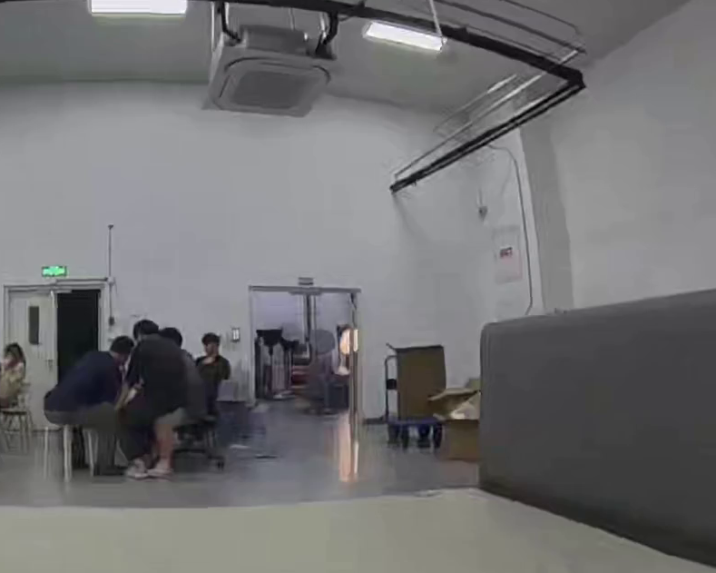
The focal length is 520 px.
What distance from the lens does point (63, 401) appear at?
3378 millimetres

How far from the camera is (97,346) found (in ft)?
20.651

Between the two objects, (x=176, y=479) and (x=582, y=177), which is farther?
(x=582, y=177)

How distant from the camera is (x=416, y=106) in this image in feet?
29.185

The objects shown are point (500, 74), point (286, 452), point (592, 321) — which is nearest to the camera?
point (592, 321)

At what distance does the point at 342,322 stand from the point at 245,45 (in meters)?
4.784

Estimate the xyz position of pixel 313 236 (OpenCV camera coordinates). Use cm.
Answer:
(-65.1, -75.3, 785.4)

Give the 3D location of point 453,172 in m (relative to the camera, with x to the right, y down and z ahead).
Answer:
(1.721, -1.966, 9.060)

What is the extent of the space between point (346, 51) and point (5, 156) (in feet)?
16.971

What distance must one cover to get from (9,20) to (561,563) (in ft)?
24.282

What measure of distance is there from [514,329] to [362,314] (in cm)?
649.9

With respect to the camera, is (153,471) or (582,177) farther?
(582,177)

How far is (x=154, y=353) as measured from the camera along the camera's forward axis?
12.348 ft

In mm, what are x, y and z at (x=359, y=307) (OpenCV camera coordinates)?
(31, 312, 7962)

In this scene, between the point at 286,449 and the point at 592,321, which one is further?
the point at 286,449

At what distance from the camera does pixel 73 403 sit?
3.402m

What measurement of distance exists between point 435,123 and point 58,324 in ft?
23.089

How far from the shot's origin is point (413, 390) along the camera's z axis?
589.6cm

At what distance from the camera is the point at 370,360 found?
7.910 meters

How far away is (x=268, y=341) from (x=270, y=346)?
0.253ft

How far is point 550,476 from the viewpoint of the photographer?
4.179 feet

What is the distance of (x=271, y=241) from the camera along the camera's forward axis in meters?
7.577

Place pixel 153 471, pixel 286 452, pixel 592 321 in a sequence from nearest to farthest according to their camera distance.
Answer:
pixel 592 321 < pixel 153 471 < pixel 286 452
